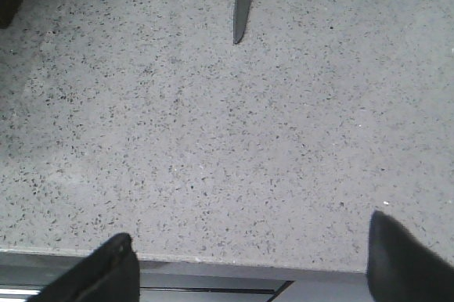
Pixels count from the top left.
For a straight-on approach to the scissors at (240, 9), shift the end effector 12 mm to the left and 69 mm up.
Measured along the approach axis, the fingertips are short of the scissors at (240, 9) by 272 mm.
